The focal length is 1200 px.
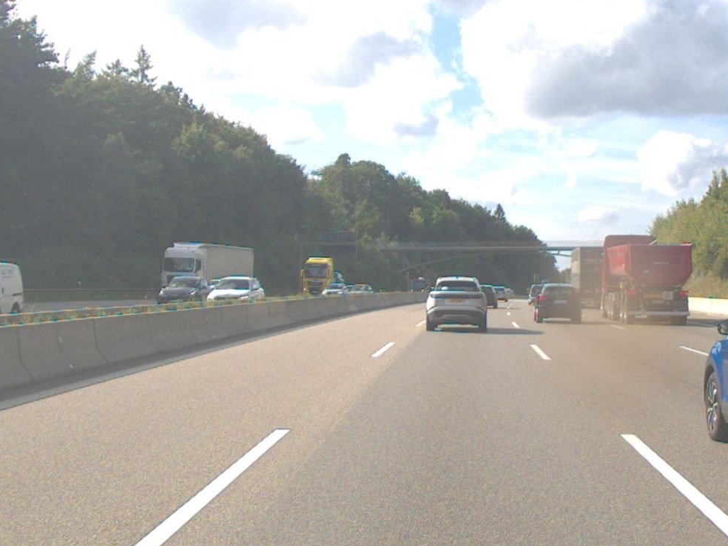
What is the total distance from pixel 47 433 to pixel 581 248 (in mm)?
67473

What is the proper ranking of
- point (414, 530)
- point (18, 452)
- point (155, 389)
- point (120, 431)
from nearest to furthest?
point (414, 530), point (18, 452), point (120, 431), point (155, 389)

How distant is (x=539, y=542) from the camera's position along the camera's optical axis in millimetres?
7012

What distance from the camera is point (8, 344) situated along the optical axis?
17.0 meters

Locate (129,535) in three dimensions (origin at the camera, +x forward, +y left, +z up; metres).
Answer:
(7.21, 1.37, -1.47)

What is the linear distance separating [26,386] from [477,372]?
7.38 m

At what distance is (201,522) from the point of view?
7686 millimetres

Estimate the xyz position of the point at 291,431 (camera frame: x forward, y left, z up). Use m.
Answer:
(12.26, 0.73, -1.53)

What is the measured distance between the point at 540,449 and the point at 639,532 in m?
3.84

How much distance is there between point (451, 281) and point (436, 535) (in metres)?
28.9

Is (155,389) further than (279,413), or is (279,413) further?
(155,389)

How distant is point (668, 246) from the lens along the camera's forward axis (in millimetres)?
44826

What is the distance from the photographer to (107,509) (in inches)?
323

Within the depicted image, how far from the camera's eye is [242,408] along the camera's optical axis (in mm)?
14438

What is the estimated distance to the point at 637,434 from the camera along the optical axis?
12061 mm

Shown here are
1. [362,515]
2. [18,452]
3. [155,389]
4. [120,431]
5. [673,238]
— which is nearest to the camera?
[362,515]

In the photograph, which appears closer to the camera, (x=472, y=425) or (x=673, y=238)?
(x=472, y=425)

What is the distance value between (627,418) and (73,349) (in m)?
9.78

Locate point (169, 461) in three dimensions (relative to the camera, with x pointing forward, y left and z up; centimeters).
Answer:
(1023, 161, -150)

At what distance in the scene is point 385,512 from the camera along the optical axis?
8.01 m

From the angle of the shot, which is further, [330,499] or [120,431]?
[120,431]

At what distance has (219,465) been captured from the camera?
33.3ft

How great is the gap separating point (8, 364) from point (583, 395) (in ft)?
25.8
